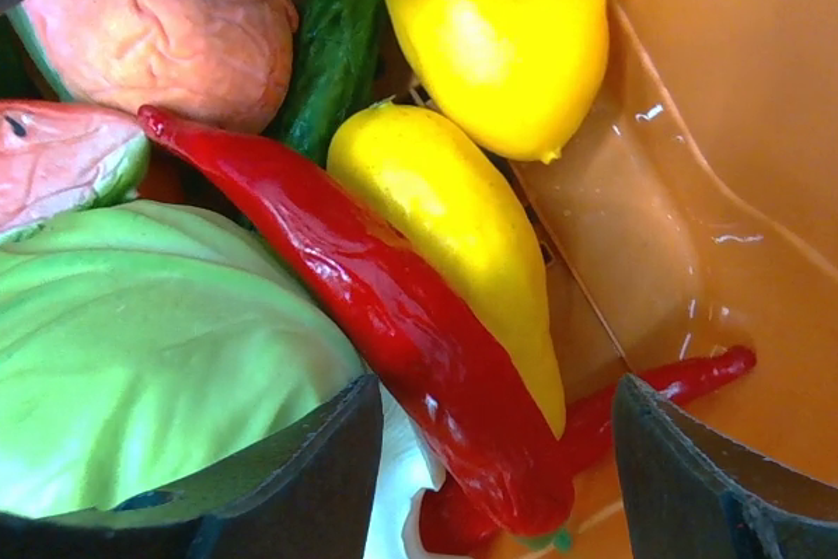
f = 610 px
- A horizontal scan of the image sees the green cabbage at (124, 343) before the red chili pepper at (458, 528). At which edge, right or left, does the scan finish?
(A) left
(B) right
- (B)
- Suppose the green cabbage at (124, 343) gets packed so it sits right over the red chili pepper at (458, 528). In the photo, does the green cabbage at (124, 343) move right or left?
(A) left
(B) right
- (B)
